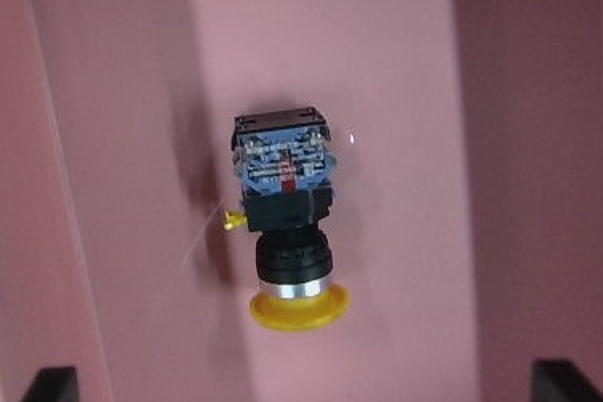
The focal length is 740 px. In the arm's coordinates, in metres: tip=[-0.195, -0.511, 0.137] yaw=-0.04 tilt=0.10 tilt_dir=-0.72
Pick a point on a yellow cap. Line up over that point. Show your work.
Yellow cap: at (296, 314)
Where the gripper would land: (256, 226)
Error right in the picture: about 0.014 m
Error up in the picture: about -0.033 m
Picture right, in the arm's axes = (cos(yaw), sin(yaw)) = (cos(-0.04), sin(-0.04)) = (0.999, -0.040)
Picture up, in the arm's axes = (-sin(yaw), cos(yaw)) = (0.040, 0.999)
Move = error right * picture right + error up * picture up = 0.014 * (0.999, -0.040) + (-0.033) * (0.040, 0.999) = (0.013, -0.034) m
New position = tip + move = (-0.195, -0.511) + (0.013, -0.034) = (-0.182, -0.545) m
Length of the move = sqrt(0.013^2 + (-0.034)^2) = 0.036 m
Lined up already (within 0.02 m)? 0.036 >= 0.02, so no
